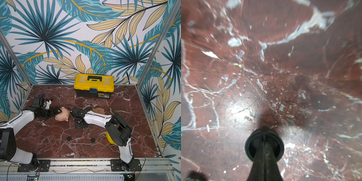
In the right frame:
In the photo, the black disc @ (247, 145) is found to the left of the gripper.
